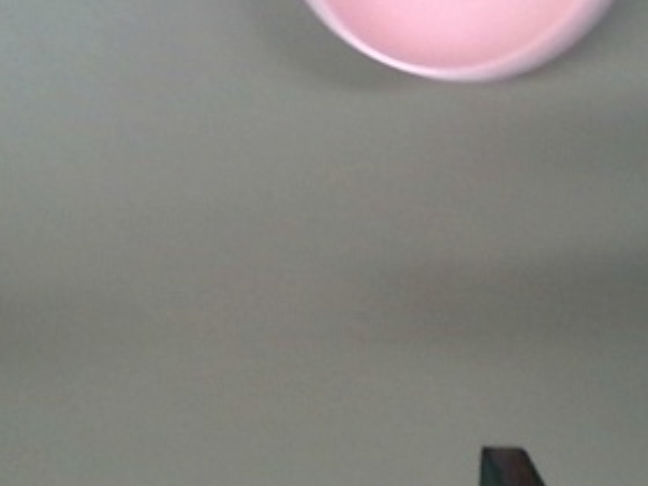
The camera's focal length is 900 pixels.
**what's the real distance the surface at (209, 362) to the surface at (77, 262)
Reply in plain English.**
Close to 85 millimeters.

**Check: the surface at (17, 181) nearer than 300 millimeters to camera?**
no

**Please report the distance between the lens and the surface at (209, 362). Reply in plain English.**
465 millimeters, roughly.

**Along the viewing direction, how far away is the surface at (77, 262)? Reply in plain English.**
458 millimeters or so.

